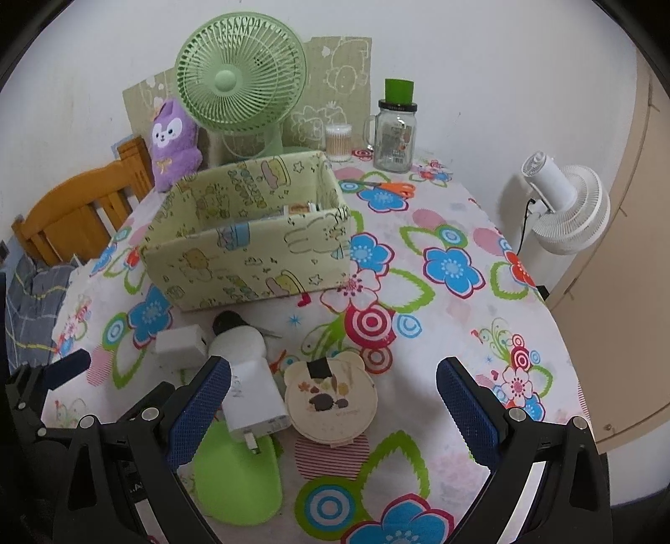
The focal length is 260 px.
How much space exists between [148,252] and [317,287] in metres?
0.17

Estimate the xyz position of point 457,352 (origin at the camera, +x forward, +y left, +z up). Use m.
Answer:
(0.219, -0.118, -0.063)

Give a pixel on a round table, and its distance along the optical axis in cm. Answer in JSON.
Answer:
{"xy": [452, 318], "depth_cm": 24.5}

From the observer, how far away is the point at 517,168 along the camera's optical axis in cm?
57.4

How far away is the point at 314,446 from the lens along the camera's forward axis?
17.4 cm

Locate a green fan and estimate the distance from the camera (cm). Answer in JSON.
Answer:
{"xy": [241, 80], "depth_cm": 24.8}

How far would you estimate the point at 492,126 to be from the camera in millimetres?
486

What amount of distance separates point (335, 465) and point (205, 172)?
34.9 centimetres

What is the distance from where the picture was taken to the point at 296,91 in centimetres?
28.9

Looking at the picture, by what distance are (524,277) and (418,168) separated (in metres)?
0.32

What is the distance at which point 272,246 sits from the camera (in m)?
0.21

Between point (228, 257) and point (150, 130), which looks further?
point (150, 130)

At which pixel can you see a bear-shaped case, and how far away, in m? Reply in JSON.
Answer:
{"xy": [331, 398], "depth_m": 0.192}

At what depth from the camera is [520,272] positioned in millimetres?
285

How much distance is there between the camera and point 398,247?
31.6 cm

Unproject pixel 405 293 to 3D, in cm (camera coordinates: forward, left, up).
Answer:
(26.8, -7.7, -0.8)

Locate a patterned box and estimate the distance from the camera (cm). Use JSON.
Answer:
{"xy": [251, 247], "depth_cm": 20.5}

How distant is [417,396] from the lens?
196mm

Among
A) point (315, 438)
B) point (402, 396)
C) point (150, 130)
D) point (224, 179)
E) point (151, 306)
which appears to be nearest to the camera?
point (315, 438)

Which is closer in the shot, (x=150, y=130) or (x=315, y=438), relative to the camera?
(x=315, y=438)

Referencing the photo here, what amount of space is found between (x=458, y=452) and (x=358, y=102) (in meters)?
0.63
